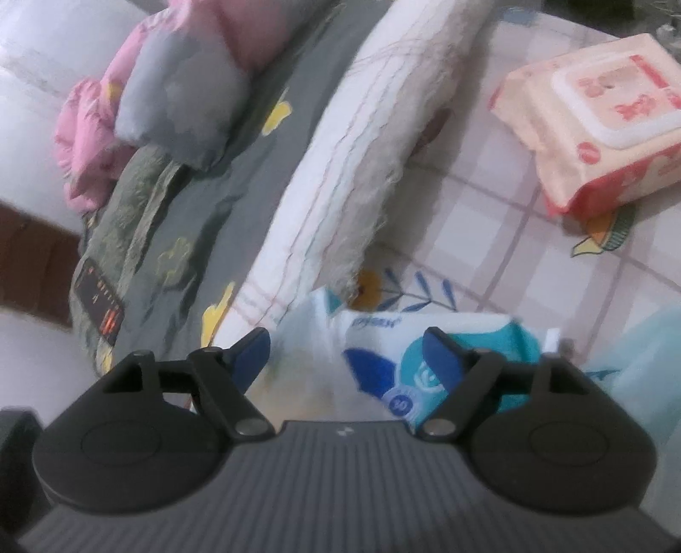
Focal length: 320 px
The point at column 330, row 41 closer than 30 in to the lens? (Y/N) Y.
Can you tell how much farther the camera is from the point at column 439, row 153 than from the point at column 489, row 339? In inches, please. About 3.8 in.
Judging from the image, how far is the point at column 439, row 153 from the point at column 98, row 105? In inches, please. About 41.4 in.
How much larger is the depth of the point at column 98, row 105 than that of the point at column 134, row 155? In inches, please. About 6.1 in.
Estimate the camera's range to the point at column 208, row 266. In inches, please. About 12.8 in.
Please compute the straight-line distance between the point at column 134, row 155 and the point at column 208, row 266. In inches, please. About 16.7 in.
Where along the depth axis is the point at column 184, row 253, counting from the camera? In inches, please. About 14.4 in.
